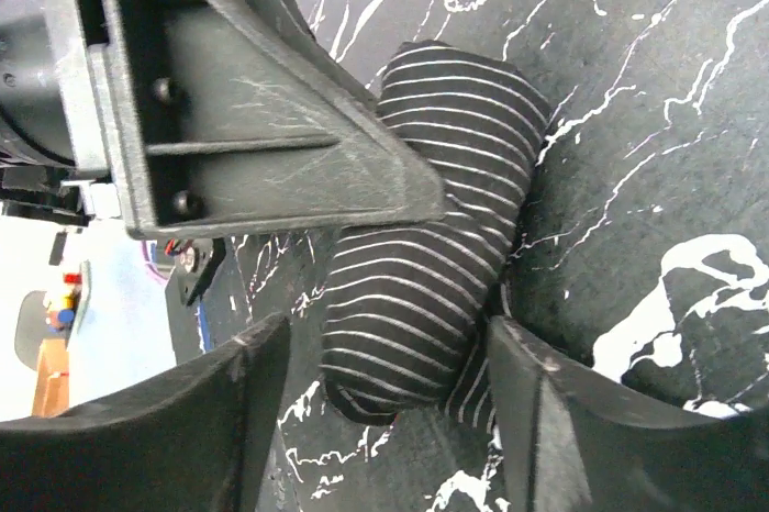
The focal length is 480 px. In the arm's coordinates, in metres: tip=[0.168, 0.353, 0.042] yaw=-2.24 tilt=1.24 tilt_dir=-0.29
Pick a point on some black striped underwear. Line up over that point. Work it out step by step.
Black striped underwear: pixel (413, 275)
Where the gripper would land: (387, 325)
Offset right in the picture ≈ 0.020 m
Offset up in the picture ≈ 0.012 m
Picture right, in the arm's axes = (cos(yaw), sin(yaw)) = (cos(-2.24), sin(-2.24)) = (-0.620, -0.784)
Picture up, in the arm's axes = (-sin(yaw), cos(yaw)) = (0.784, -0.620)
Move = offset right × picture right + offset up × picture up = 0.020 × (-0.620, -0.784) + 0.012 × (0.784, -0.620) = (-0.003, -0.023) m
New position = tip + move = (0.168, 0.353) + (-0.003, -0.023) = (0.165, 0.330) m
Length of the move = √((-0.003)² + (-0.023)²) = 0.023 m
Lined up already (within 0.02 m)? 0.023 ≥ 0.02, so no
